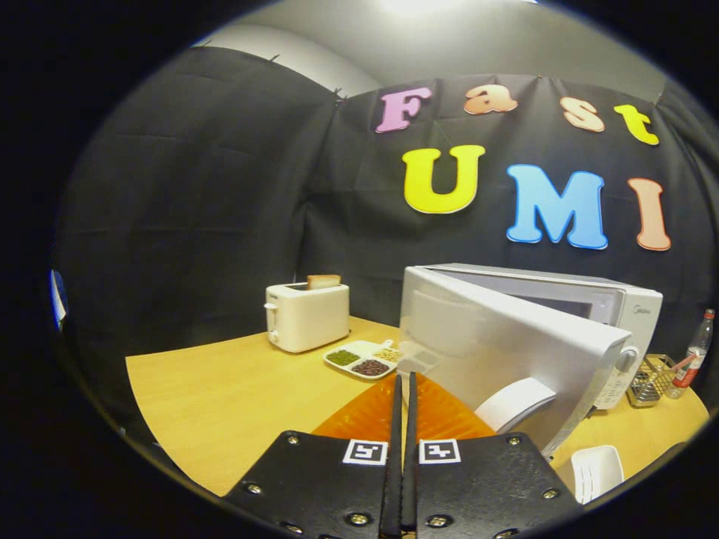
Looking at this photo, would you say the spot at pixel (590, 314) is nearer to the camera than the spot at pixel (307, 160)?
yes
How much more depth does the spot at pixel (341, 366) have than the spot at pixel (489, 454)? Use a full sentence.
Depth-wise, the spot at pixel (341, 366) exceeds the spot at pixel (489, 454) by 408 mm.
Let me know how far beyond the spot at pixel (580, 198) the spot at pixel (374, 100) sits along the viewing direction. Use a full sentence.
The range offset of the spot at pixel (374, 100) beyond the spot at pixel (580, 198) is 507 mm.
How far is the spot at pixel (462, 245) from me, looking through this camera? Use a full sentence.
By my estimate, the spot at pixel (462, 245) is 721 mm from the camera.
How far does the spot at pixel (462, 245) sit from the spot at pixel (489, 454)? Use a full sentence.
In the real scene, the spot at pixel (489, 454) and the spot at pixel (462, 245) are separated by 746 mm, point to point.
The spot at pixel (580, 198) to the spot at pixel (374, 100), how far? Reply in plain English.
Straight-line distance, the spot at pixel (580, 198) to the spot at pixel (374, 100): 1103 mm.
